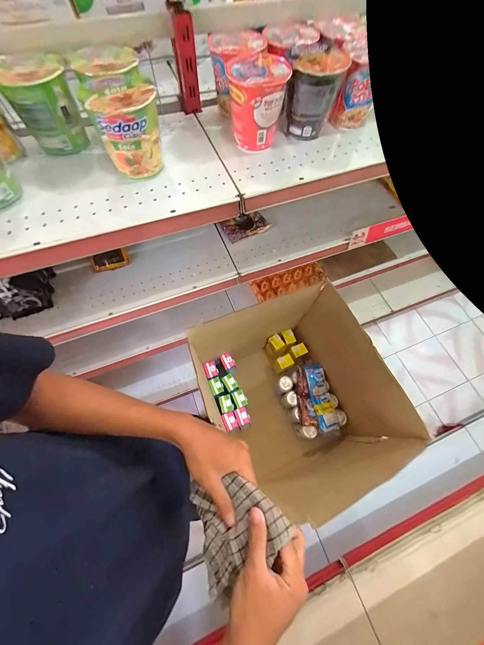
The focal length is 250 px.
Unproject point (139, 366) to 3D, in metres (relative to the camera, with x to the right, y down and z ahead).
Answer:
(-0.485, 0.207, 1.169)

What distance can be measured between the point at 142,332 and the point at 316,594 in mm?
939

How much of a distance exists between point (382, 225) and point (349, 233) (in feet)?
0.358

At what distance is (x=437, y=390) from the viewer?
55.18 inches

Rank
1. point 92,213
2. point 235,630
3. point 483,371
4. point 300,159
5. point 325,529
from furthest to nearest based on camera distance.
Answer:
point 483,371 > point 325,529 > point 300,159 > point 92,213 > point 235,630

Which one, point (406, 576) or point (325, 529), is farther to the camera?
point (325, 529)

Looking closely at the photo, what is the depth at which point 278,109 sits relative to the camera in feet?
1.385

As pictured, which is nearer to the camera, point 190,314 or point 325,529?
point 190,314

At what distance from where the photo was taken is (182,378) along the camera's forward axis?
124.3cm

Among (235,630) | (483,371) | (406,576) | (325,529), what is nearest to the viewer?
(235,630)

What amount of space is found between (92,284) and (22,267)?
25.6cm

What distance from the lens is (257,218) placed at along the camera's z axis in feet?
2.318

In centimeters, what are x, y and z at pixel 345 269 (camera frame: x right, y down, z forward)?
(41.3, -21.2, 99.4)

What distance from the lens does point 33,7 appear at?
449mm

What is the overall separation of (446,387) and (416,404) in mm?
225

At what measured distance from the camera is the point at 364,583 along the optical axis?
726 millimetres

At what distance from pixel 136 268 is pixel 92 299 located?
131 mm

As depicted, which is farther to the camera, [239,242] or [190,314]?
[190,314]

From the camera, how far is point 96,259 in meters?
0.633

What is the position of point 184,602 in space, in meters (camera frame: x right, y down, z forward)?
(-0.214, 1.039, 0.920)

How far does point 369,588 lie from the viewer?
28.72 inches

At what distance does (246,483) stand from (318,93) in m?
0.624

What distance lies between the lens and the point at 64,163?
0.459m
